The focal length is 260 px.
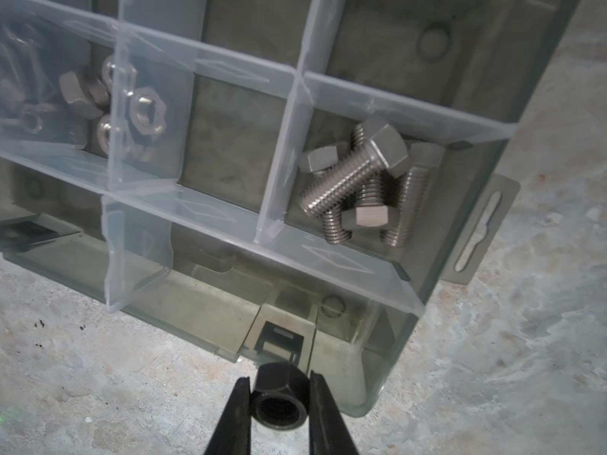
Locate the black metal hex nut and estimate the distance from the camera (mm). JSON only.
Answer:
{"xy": [280, 406], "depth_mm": 98}

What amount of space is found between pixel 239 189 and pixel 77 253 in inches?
4.87

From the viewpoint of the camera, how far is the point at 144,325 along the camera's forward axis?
19.5 cm

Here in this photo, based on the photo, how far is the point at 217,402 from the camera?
19.9cm

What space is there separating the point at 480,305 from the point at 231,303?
0.157 meters

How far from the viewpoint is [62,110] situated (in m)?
0.155

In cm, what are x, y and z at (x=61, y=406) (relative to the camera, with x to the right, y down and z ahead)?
(-25.1, 17.3, 23.0)

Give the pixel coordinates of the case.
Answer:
(383, 355)

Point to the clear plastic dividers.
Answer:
[284,158]

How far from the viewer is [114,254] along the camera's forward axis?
0.393 feet

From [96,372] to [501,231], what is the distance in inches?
13.03

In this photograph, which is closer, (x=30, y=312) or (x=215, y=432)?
(x=215, y=432)

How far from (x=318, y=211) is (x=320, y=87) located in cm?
5.0

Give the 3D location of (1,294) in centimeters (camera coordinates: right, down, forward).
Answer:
(-28.8, 5.8, 21.3)

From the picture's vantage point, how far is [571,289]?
0.492 feet

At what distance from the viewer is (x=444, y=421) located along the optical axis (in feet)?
0.572

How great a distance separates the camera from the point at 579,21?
13.1cm

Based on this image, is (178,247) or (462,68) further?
(178,247)

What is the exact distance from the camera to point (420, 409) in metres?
0.175

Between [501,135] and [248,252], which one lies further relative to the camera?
[248,252]

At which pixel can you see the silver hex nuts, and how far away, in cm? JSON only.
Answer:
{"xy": [150, 112], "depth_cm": 12.3}
